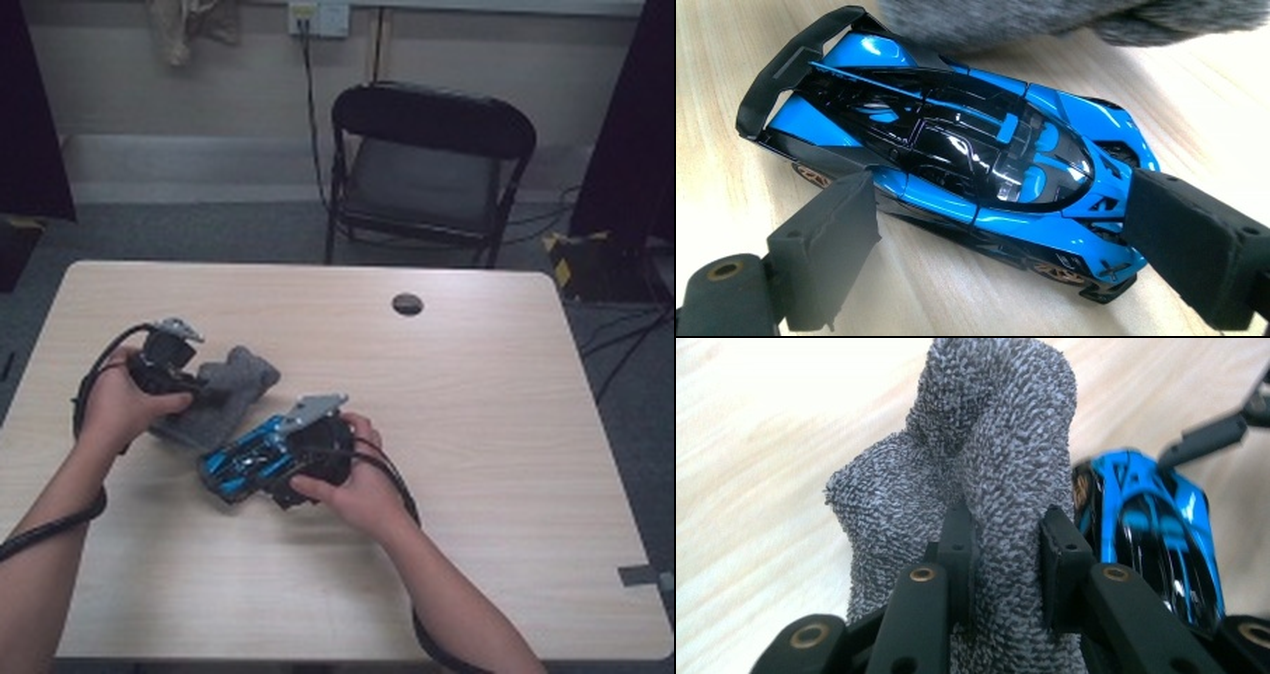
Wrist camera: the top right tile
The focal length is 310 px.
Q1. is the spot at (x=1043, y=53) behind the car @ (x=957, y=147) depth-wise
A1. yes

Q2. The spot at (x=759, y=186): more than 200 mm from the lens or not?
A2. no

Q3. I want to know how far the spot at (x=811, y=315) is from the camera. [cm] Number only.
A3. 6.2

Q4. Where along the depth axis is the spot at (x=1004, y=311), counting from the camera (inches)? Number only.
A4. 4.0

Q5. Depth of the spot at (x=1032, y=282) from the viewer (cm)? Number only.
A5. 10.7

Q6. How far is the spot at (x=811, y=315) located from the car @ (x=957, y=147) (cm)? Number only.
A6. 5.7

